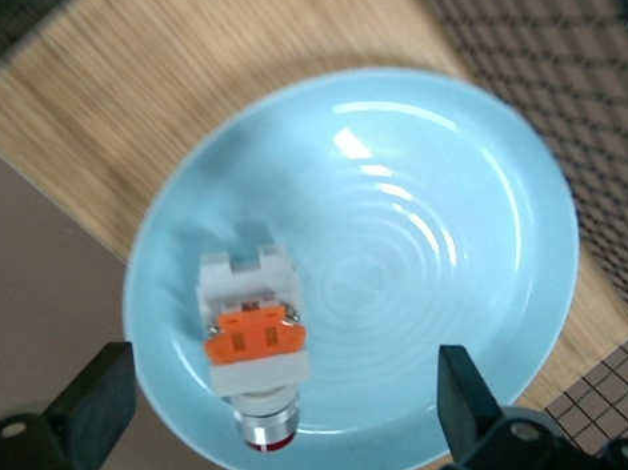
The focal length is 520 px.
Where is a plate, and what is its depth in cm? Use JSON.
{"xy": [422, 240], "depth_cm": 21.7}
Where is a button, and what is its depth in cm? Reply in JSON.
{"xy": [252, 340], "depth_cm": 17.4}
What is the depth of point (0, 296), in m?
0.35
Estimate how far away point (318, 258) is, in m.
0.21
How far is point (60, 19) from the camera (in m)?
0.17
